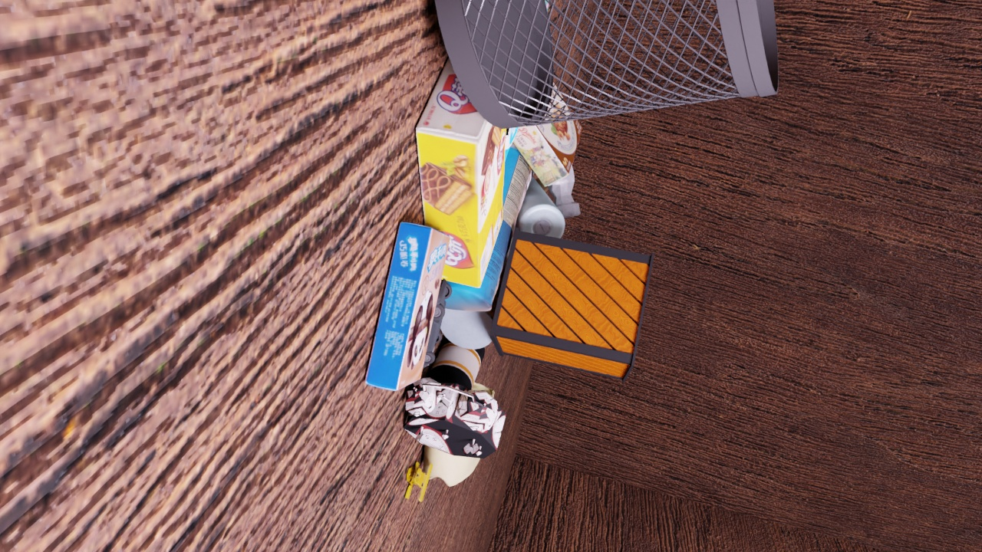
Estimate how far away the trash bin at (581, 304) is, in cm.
90.7
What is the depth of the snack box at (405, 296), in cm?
67.0
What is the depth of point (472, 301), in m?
0.95
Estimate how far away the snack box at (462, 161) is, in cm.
73.2
